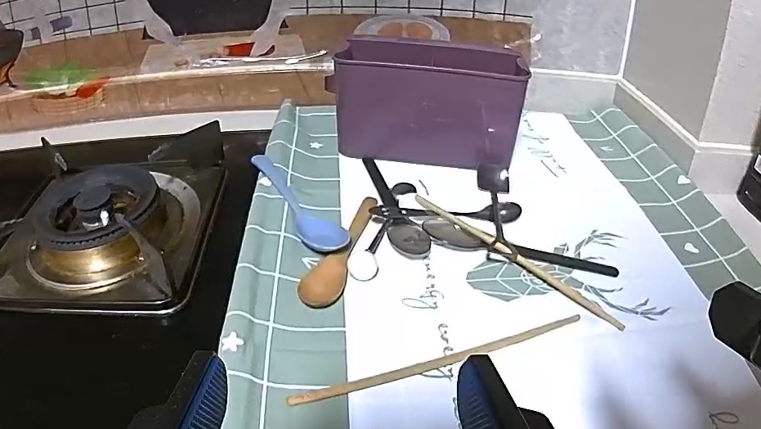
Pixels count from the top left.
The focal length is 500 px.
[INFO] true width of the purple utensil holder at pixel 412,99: 17.9cm.
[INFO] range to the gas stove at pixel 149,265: 36.1cm.
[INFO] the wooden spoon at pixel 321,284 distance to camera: 34.9cm.
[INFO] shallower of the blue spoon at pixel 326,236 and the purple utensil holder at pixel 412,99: The blue spoon.
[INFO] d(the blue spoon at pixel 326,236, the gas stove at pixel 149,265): 13.8cm.
